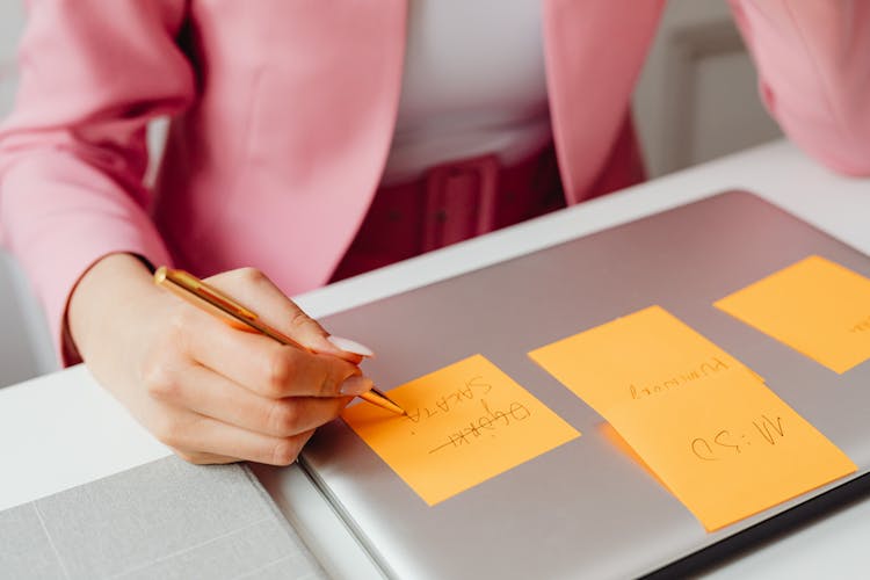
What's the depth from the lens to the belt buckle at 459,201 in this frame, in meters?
I'd say 0.952 m.

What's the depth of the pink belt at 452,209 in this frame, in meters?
I'd say 0.953 m.

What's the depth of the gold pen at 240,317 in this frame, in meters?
I'd say 0.605 m.

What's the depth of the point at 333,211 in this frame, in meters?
I'd say 0.885 m.

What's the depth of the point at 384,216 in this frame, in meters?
I'd say 0.943 m.

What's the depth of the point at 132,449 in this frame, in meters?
I'd say 0.651 m.

